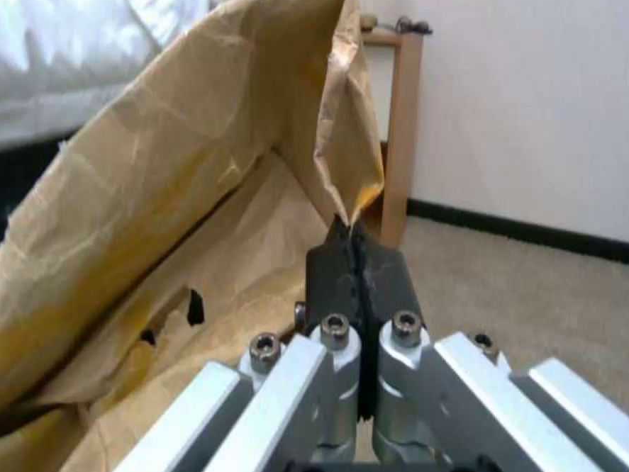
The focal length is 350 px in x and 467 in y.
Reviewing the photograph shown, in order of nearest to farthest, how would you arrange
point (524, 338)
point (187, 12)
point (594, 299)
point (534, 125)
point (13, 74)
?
point (13, 74) < point (187, 12) < point (524, 338) < point (594, 299) < point (534, 125)

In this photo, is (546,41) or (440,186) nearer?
(546,41)

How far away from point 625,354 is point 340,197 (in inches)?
34.11

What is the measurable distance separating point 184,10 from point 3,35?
276 millimetres

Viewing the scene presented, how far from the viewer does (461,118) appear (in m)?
1.032

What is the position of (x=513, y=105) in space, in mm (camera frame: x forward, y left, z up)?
(971, -562, 278)

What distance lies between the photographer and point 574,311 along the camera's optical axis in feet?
2.626

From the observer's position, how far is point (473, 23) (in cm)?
96.2

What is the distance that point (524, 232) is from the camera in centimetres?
103.5

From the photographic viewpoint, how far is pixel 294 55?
0.503 ft

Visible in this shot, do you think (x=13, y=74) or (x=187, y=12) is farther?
(x=187, y=12)

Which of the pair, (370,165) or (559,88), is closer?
(370,165)

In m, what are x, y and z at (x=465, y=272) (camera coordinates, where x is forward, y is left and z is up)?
(0.921, -0.405, -0.074)

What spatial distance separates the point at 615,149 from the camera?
2.963 ft

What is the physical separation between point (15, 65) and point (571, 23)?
1157 mm

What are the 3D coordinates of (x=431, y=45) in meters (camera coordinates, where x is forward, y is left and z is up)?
(1.018, -0.346, 0.424)

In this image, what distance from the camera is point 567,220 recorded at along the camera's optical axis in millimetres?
986

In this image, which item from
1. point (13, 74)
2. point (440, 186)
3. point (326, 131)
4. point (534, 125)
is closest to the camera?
point (326, 131)

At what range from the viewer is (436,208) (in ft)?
3.671

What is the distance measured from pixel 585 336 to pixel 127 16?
3.371 feet

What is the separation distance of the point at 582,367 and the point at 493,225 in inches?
17.71

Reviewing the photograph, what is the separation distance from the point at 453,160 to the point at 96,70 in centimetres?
93.5

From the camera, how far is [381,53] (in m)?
0.705
